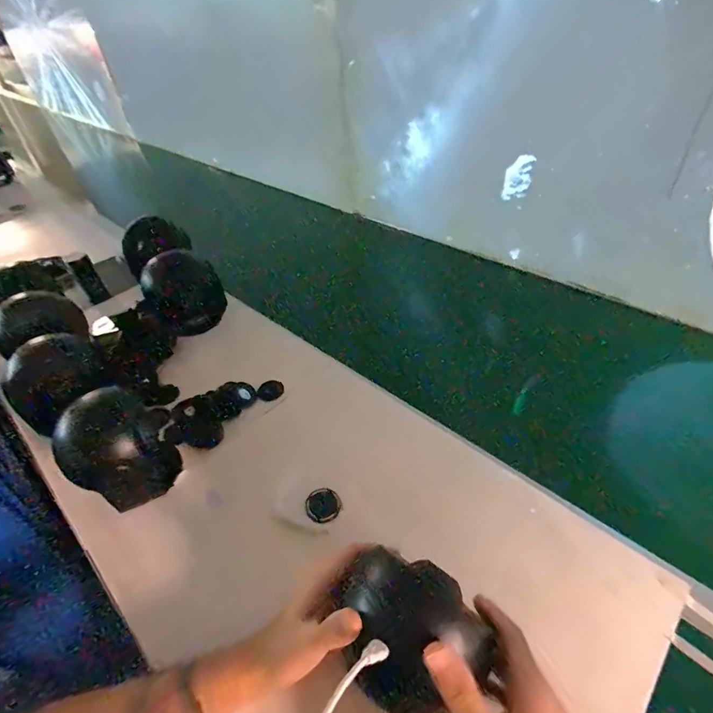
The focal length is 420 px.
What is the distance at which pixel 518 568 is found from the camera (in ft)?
1.468

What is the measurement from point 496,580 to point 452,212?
68.6 centimetres

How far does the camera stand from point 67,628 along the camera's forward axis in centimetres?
53.7

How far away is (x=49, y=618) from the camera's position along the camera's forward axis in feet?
1.779

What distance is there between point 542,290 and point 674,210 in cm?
24.2

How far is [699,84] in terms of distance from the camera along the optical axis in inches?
20.18

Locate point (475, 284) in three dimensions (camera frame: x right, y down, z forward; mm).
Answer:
(250, -151, 873)

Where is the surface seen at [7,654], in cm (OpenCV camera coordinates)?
(-42.3, 36.2, 51.8)

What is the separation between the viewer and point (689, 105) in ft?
1.739

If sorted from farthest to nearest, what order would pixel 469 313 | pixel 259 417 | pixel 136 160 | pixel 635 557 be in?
1. pixel 136 160
2. pixel 469 313
3. pixel 259 417
4. pixel 635 557

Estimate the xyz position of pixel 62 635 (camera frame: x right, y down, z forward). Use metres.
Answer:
(-0.369, 0.350, 0.535)

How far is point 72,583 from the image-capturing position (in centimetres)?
56.1

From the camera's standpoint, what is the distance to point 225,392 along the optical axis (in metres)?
0.593

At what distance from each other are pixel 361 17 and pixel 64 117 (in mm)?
2238

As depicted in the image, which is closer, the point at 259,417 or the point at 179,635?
the point at 179,635

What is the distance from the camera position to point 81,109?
6.878 feet

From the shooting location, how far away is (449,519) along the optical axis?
1.631ft

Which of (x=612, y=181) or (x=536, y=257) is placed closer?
(x=612, y=181)

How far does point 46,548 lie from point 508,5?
1022 millimetres

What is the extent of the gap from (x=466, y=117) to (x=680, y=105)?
334mm

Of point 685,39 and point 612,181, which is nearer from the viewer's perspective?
point 685,39

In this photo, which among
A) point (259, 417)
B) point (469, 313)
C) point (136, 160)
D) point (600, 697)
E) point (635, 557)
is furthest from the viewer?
point (136, 160)

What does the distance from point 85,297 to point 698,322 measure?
1.094m
